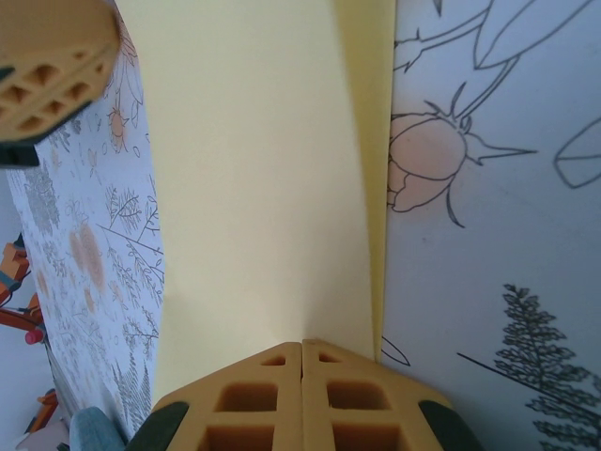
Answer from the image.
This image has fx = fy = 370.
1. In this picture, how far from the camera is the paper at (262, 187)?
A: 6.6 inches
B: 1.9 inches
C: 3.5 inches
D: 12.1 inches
C: 3.5 inches
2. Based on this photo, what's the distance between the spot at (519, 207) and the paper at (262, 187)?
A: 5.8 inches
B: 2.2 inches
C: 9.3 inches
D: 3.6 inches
B: 2.2 inches
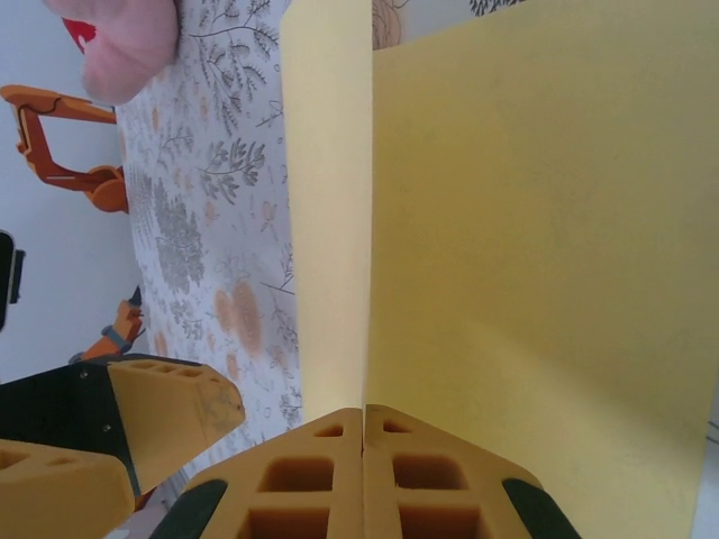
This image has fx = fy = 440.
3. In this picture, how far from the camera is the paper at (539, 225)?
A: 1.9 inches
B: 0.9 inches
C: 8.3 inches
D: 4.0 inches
D: 4.0 inches
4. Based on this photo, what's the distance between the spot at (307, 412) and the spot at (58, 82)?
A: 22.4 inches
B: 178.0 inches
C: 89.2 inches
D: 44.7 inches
A: 22.4 inches
